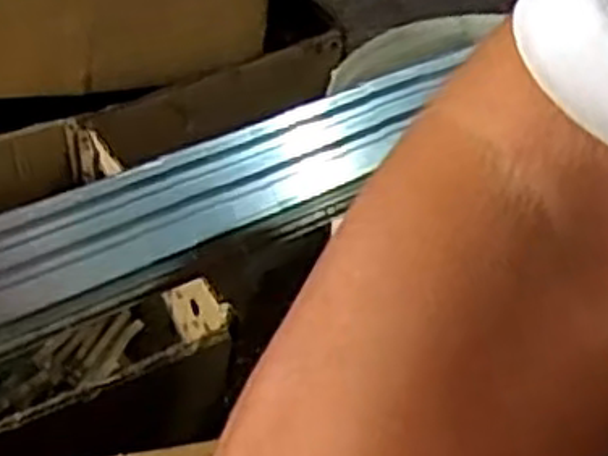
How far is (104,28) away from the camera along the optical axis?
863 millimetres

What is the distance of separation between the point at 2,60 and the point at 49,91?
56 millimetres

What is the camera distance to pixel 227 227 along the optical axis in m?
0.53

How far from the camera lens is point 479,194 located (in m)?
0.22

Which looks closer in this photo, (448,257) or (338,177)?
(448,257)

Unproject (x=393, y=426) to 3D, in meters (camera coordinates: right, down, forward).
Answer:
(0.020, 0.045, 0.225)

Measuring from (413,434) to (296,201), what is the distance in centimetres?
33.4

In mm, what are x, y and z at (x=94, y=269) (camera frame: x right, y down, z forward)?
(-107, 21, 492)

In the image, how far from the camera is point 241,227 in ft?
1.75

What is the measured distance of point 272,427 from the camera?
0.787ft

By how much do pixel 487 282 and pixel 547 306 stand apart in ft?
0.05

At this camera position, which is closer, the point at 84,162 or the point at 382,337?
the point at 382,337

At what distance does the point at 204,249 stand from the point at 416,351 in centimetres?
31.1

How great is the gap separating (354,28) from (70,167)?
0.77m

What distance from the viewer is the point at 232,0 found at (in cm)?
91.5

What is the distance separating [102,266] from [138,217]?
33 mm

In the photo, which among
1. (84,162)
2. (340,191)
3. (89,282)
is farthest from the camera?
(84,162)

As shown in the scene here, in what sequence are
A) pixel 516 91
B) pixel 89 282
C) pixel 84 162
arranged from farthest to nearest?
pixel 84 162, pixel 89 282, pixel 516 91

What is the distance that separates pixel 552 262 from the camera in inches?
8.70

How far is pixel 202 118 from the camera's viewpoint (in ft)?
3.12

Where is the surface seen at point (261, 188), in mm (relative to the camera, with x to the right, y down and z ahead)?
(-24, -22, 543)

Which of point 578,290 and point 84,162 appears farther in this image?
point 84,162

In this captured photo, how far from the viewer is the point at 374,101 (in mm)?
581
